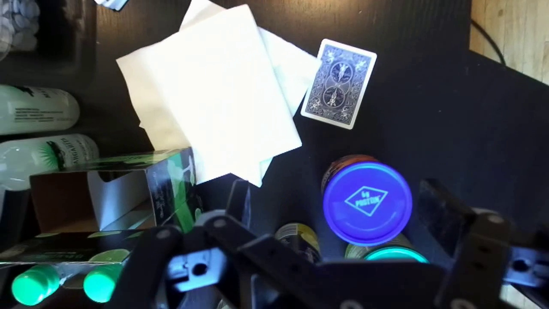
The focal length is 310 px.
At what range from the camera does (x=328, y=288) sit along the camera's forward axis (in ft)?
0.246

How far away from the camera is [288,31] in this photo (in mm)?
354

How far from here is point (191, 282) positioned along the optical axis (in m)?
0.114

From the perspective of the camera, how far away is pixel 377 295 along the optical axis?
0.083 meters

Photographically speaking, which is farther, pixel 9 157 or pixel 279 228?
pixel 279 228

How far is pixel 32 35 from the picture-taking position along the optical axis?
361mm

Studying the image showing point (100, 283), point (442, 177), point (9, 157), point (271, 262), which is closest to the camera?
point (271, 262)

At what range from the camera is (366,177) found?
31.2 centimetres

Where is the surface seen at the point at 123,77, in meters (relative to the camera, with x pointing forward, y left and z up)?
(0.373, 0.182, 0.093)

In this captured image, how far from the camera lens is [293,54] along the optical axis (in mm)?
356

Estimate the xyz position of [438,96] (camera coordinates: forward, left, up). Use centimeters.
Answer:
(35.5, -18.2, 6.8)

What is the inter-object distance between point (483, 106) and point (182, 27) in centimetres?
35.2

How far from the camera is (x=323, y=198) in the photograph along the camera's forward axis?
0.317 meters

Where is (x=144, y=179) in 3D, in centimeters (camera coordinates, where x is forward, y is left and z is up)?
(36.6, 15.4, -2.7)

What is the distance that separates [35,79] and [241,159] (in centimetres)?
26.9

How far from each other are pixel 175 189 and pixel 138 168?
5.8 centimetres

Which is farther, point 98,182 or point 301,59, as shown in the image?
point 301,59

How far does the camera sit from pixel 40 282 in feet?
0.776

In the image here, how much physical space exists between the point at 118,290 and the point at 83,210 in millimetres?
237

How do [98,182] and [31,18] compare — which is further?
[31,18]

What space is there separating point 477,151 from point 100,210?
402 millimetres

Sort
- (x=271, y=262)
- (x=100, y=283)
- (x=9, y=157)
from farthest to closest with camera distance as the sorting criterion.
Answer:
1. (x=9, y=157)
2. (x=100, y=283)
3. (x=271, y=262)

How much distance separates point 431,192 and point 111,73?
1.215 feet
